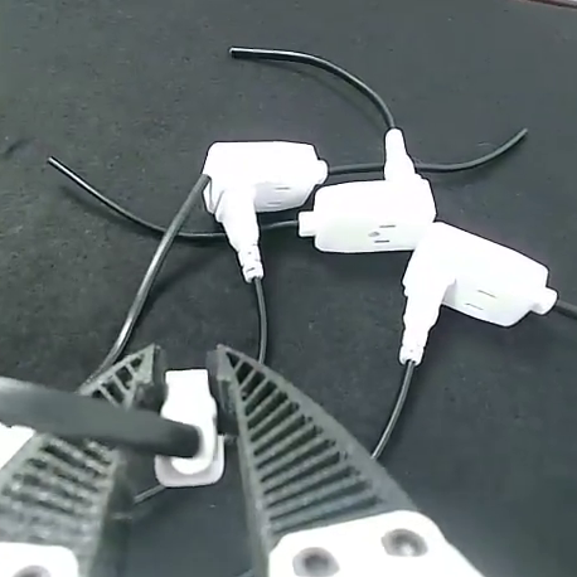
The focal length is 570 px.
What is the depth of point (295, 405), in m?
0.11
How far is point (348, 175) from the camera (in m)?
0.28
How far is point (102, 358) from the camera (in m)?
0.23
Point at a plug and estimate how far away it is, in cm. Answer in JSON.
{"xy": [464, 272], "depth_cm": 22.6}
